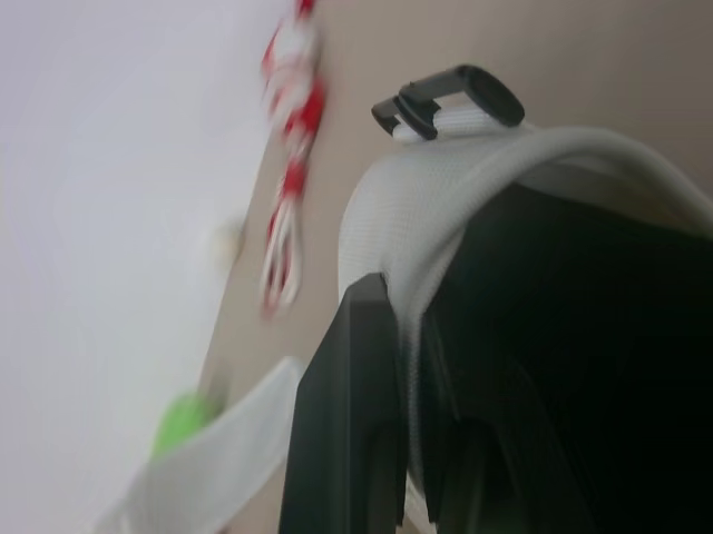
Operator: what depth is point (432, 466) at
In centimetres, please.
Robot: Approximately 6.5 cm.
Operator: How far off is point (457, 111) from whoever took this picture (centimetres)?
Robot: The depth is 11.9 cm.
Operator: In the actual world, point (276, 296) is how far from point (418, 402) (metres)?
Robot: Around 0.313 m, point to point.
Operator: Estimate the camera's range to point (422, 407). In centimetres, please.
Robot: 6.7 cm or so.
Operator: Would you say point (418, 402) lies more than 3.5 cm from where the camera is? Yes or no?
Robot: Yes
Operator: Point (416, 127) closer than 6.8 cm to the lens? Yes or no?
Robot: No
